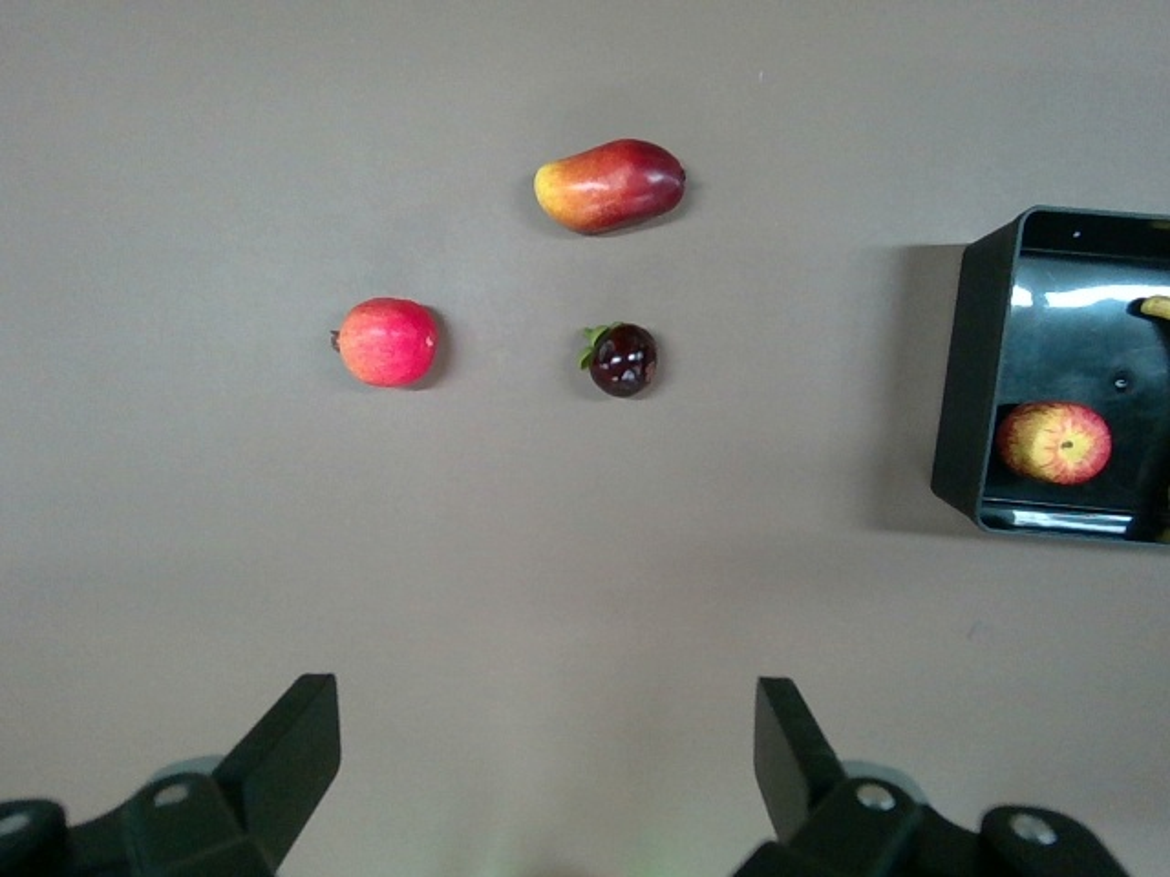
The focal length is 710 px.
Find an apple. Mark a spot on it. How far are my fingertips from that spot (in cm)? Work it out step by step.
Where the fingertips would meet: pixel (546, 714), depth: about 16.4 cm
Apple: pixel (1052, 443), depth: about 55.7 cm
Forward = object depth - fingertip depth = 55.7 - 16.4 = 39.3 cm
Right of the fingertips: about 37.6 cm
Down from the fingertips: about -6.5 cm
Straight-line distance = sqrt(forward^2 + right^2 + down^2) = sqrt(39.3^2 + 37.6^2 + (-6.5)^2) = 54.8 cm
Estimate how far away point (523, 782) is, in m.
0.684
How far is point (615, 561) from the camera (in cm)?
65.2
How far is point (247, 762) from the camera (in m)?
0.116
